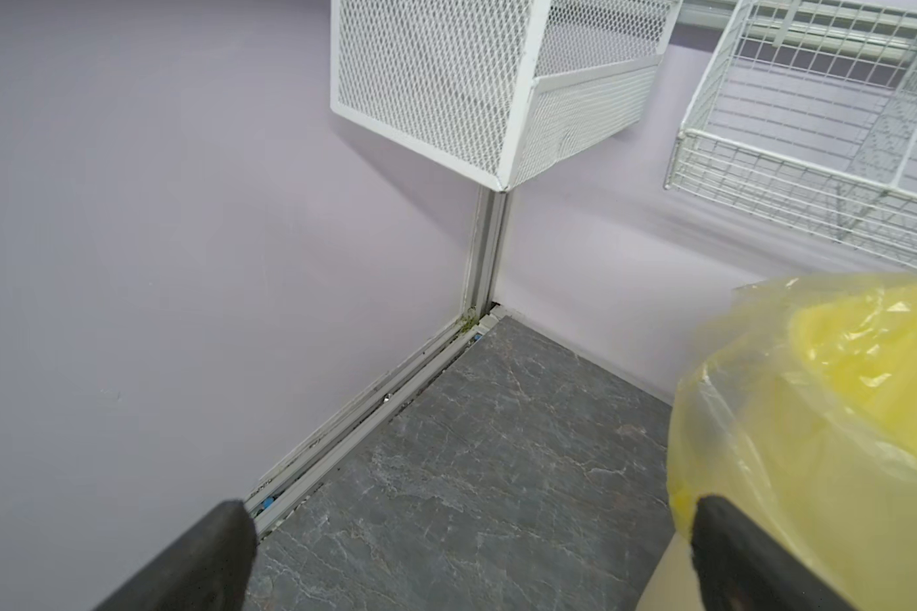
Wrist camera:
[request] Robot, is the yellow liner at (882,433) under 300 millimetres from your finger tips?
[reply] yes
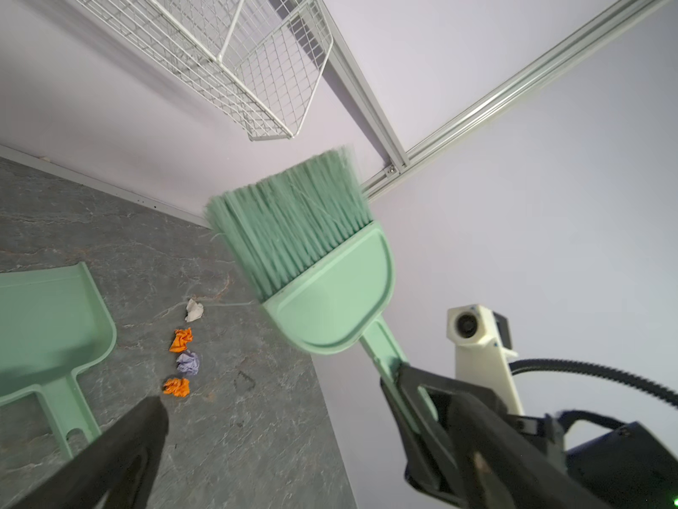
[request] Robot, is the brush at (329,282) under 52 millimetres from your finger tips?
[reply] no
